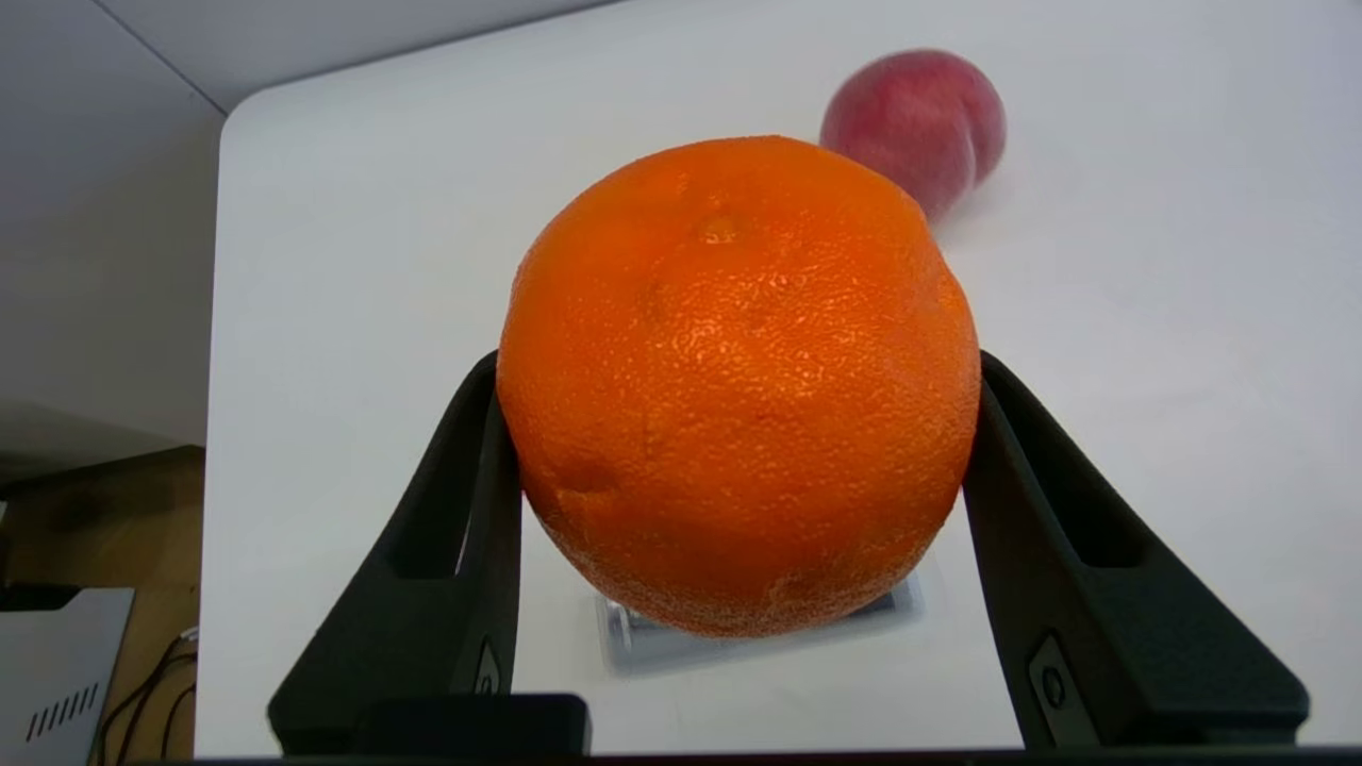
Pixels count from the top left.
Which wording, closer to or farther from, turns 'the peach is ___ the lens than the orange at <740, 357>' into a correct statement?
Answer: Farther from
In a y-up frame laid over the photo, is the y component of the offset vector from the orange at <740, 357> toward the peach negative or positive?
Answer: Positive
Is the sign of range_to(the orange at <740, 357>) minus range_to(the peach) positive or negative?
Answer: Negative
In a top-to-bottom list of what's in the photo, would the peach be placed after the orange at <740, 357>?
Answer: No
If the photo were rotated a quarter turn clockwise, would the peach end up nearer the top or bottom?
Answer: Bottom
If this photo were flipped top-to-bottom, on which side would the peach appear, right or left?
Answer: Right
